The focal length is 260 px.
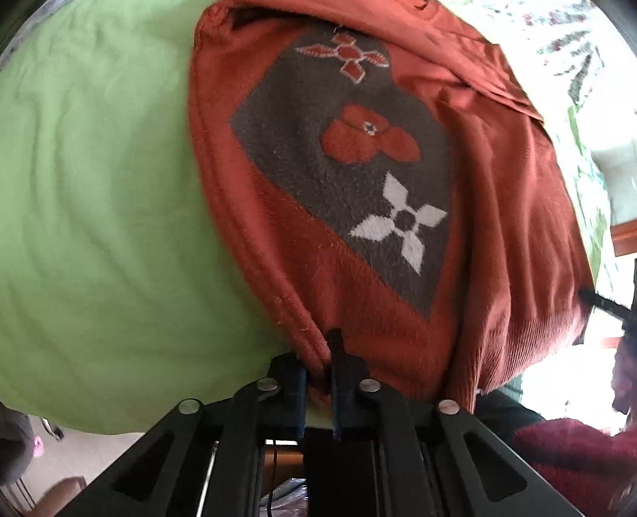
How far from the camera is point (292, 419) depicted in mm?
65

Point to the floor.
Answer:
(95, 456)

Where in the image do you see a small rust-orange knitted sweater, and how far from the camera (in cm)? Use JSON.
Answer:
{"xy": [365, 177], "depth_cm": 12.9}

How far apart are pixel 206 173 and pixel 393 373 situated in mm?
127

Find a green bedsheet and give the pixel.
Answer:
[95,198]

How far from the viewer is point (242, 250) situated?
0.099 meters

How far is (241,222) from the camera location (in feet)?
0.329

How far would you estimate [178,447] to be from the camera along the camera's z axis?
4.5 centimetres

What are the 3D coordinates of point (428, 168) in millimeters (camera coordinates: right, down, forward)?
(71, -58, 148)

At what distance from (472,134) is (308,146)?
0.132 metres

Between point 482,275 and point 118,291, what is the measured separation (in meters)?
0.187

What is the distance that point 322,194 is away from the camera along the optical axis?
0.393 feet

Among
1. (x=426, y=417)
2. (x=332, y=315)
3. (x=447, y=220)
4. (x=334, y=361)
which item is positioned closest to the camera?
(x=426, y=417)

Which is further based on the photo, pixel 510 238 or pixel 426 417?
pixel 510 238

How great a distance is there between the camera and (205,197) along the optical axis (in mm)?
106

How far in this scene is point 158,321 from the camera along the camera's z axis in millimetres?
94

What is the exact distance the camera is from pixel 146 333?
3.62 inches

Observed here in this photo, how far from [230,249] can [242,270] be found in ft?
0.033

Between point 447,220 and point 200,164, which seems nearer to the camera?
point 200,164

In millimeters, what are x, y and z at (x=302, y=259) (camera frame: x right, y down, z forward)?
(-7, 0, 113)
